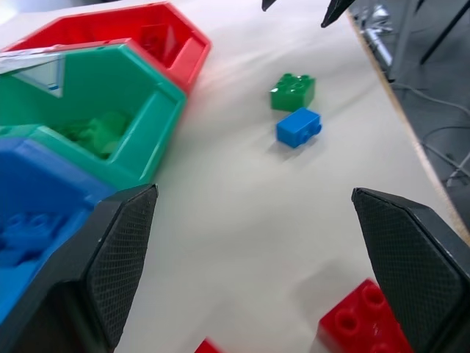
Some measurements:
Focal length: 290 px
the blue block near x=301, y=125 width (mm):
25
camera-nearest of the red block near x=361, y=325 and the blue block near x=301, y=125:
red block
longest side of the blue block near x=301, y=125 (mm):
37
